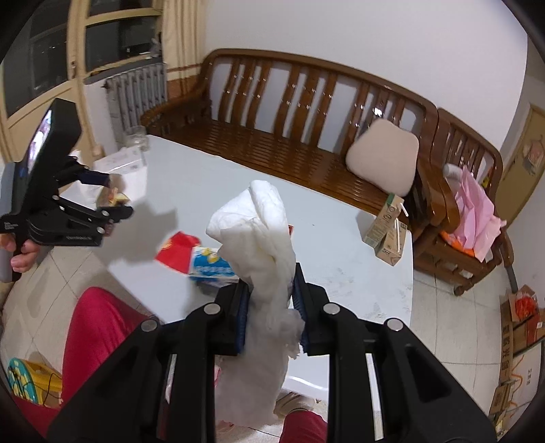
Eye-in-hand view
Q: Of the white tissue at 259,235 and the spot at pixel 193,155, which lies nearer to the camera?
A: Going with the white tissue at 259,235.
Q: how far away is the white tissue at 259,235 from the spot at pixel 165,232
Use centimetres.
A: About 40.7 cm apart.
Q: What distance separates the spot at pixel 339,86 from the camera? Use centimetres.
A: I'd estimate 109.7 cm.
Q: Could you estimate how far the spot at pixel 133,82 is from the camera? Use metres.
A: About 0.875 m.
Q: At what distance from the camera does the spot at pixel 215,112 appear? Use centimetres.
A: I'd estimate 149.0 cm.
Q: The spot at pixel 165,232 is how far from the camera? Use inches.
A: About 17.0 in from the camera.
